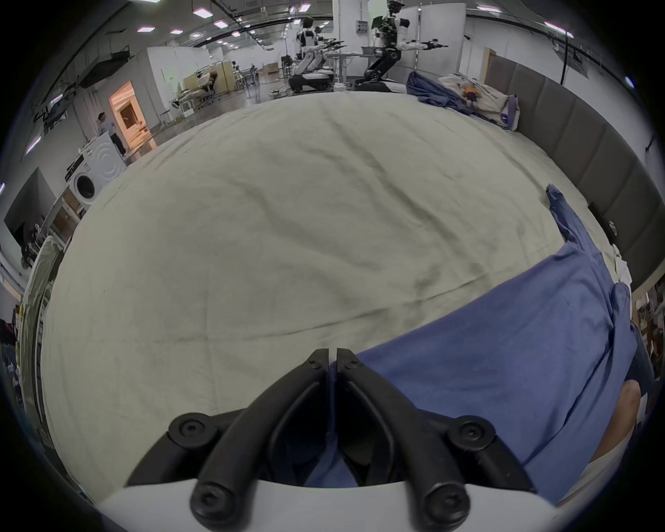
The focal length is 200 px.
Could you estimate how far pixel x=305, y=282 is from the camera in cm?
About 14.5 centimeters
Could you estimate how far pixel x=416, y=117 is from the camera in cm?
About 36.1 centimeters
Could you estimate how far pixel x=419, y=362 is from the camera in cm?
About 10.5 centimeters
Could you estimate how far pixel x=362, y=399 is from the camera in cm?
About 6.6 centimeters
